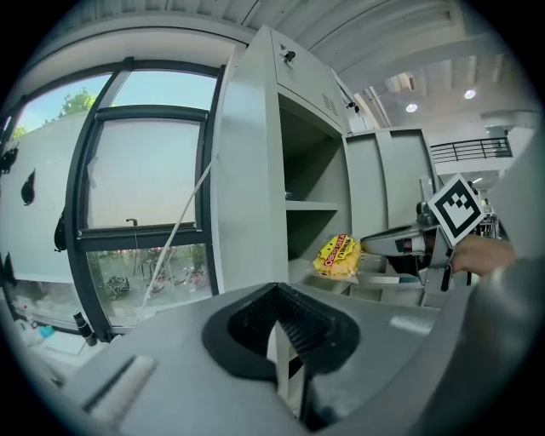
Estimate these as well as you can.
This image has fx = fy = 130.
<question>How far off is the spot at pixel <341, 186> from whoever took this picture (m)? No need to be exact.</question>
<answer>0.36</answer>
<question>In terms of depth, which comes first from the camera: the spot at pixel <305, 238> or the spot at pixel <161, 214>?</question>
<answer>spot at pixel <305, 238></answer>
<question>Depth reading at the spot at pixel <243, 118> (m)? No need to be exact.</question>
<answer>0.25</answer>
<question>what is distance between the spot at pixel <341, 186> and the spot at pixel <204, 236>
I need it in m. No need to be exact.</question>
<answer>0.74</answer>
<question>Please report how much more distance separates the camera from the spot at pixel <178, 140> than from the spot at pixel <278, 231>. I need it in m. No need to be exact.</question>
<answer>0.47</answer>
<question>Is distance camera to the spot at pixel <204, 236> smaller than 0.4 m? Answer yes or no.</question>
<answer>No</answer>
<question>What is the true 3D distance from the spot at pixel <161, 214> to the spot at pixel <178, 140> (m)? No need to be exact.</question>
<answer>0.49</answer>
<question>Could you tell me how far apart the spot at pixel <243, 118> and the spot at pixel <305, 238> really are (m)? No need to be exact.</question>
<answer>0.45</answer>
